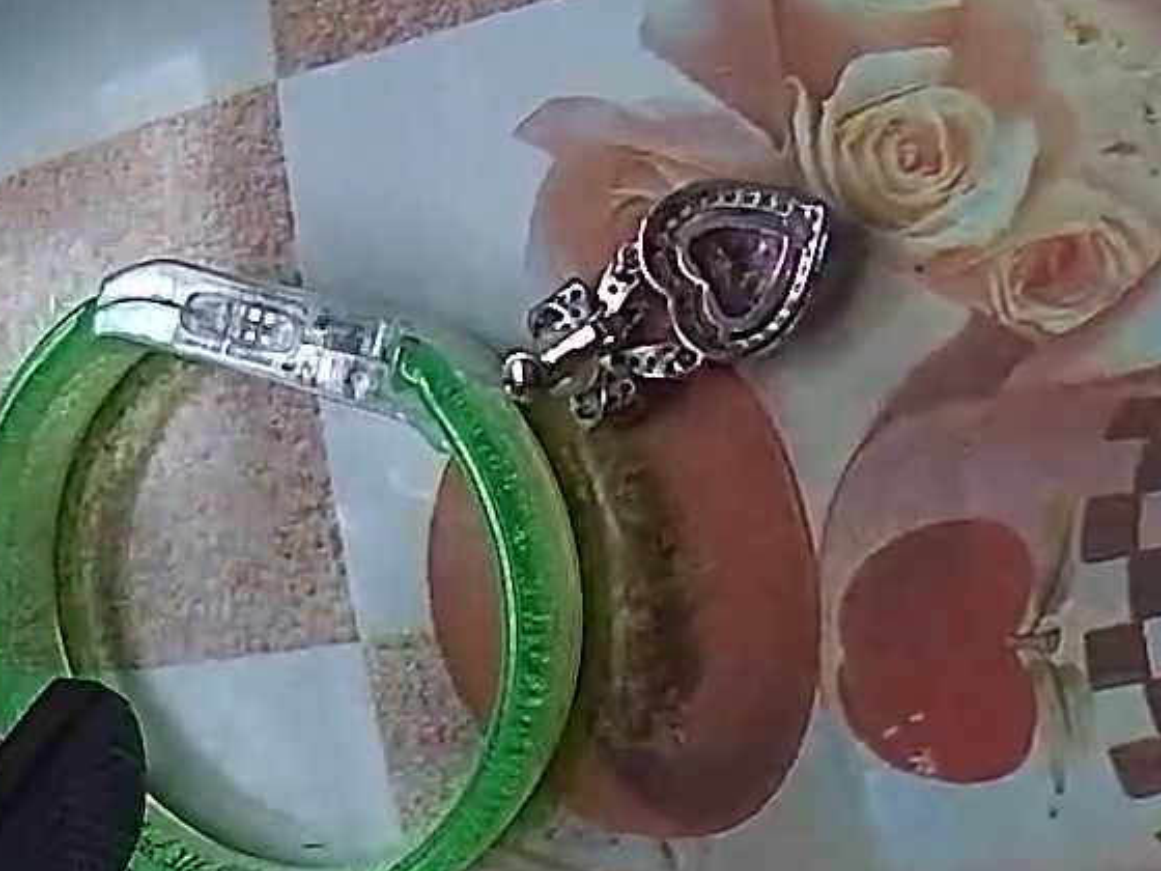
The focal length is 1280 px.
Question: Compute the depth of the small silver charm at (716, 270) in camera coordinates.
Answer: 12.7 centimetres

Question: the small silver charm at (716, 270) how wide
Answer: 1.6 centimetres

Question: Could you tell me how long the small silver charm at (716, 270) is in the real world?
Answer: 3.1 centimetres

